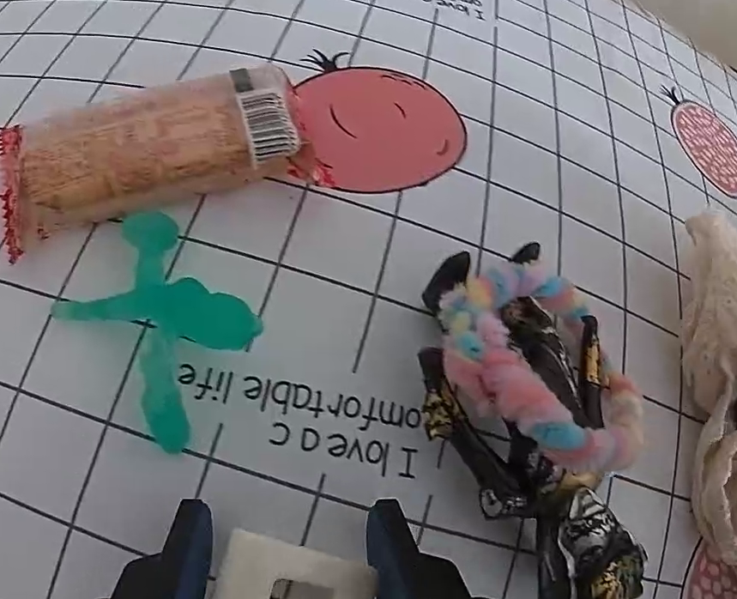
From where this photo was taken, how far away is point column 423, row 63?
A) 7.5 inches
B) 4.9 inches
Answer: A
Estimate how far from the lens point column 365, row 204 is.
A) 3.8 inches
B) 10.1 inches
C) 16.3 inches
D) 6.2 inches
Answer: D
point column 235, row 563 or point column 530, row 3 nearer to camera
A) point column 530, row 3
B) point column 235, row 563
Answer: B
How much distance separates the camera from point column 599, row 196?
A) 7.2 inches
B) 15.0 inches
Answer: A
